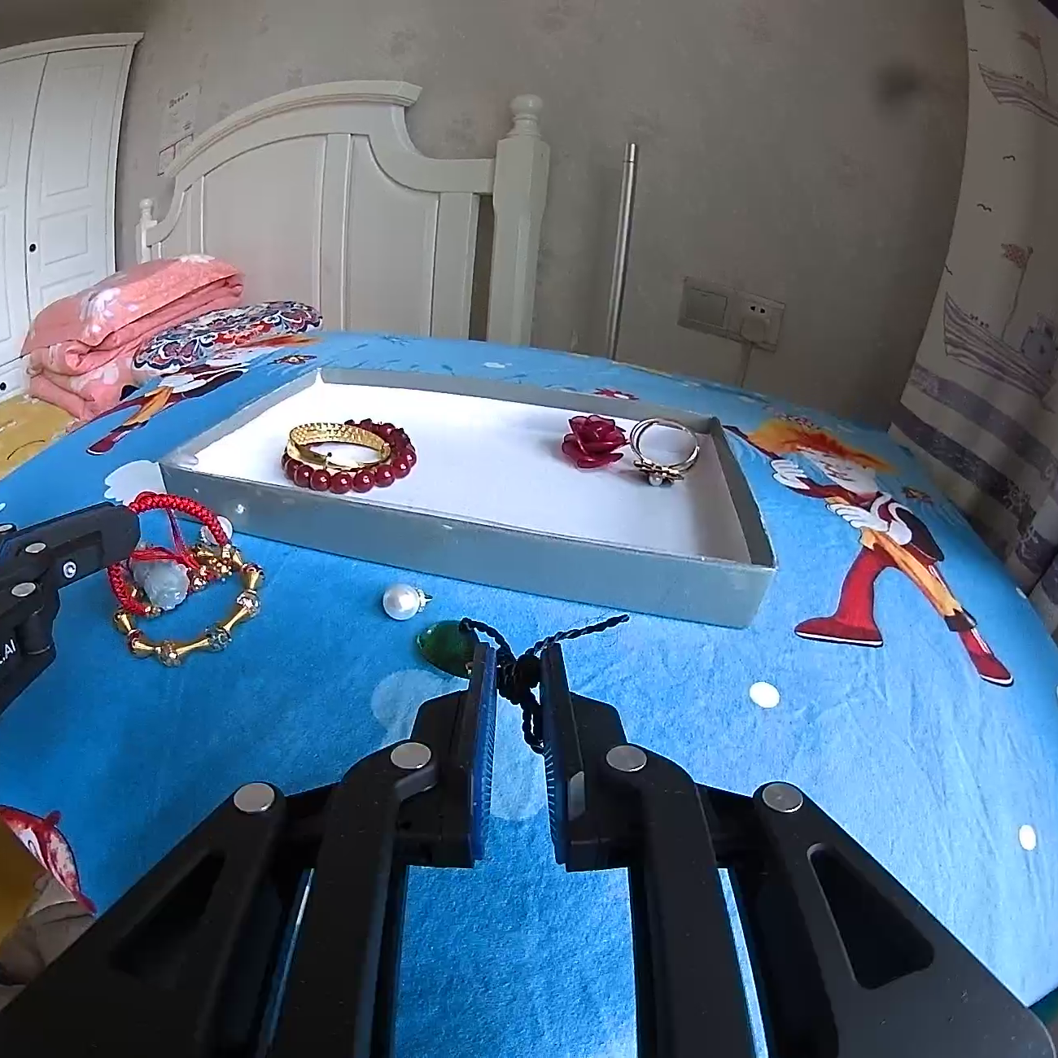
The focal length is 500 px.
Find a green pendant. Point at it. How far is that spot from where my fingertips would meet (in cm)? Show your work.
Where the fingertips would meet: pixel (519, 676), depth ~ 12.9 cm
Green pendant: pixel (451, 648), depth ~ 16.9 cm
Ahead = object depth - fingertip depth = 16.9 - 12.9 = 4.0 cm
Right of the fingertips ~ -2.3 cm
Down from the fingertips ~ 0.1 cm
Distance = sqrt(ahead**2 + right**2 + down**2) = sqrt(4.0**2 + (-2.3)**2 + 0.1**2) = 4.6 cm
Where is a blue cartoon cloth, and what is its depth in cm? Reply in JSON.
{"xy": [894, 677], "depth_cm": 17.1}
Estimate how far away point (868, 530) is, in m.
0.28
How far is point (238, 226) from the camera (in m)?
1.02
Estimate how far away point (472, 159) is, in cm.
77.2
